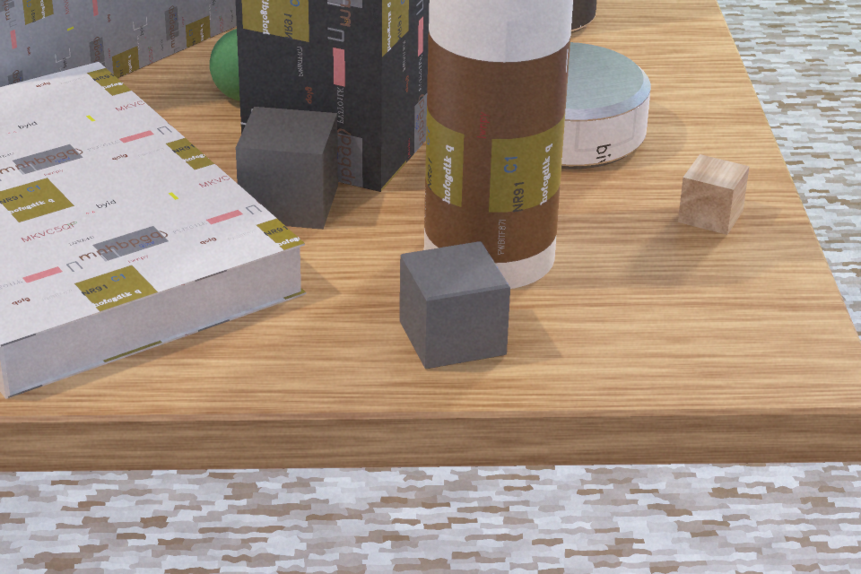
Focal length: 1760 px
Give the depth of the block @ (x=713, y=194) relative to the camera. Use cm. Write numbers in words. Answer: eighty-five centimetres
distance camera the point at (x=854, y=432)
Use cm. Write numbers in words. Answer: seventy-five centimetres
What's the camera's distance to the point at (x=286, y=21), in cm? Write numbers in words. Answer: eighty-six centimetres
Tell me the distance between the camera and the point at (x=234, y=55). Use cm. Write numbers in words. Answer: ninety-four centimetres
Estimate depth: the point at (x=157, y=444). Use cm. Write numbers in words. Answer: seventy-four centimetres
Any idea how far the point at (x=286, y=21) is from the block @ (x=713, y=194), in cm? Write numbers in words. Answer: twenty-two centimetres
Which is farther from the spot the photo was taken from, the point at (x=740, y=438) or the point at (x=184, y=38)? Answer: the point at (x=184, y=38)
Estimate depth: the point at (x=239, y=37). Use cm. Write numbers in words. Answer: eighty-seven centimetres
